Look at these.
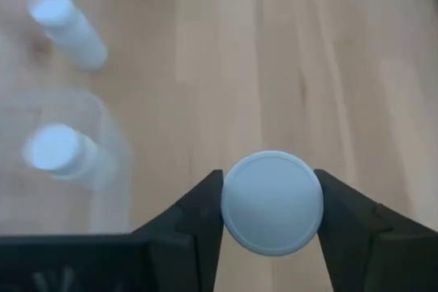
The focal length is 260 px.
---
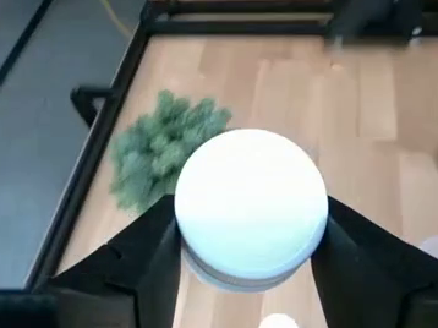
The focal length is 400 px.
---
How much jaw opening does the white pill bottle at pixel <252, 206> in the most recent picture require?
The real-world width of the white pill bottle at pixel <252, 206> in the most recent picture is close to 35 mm.
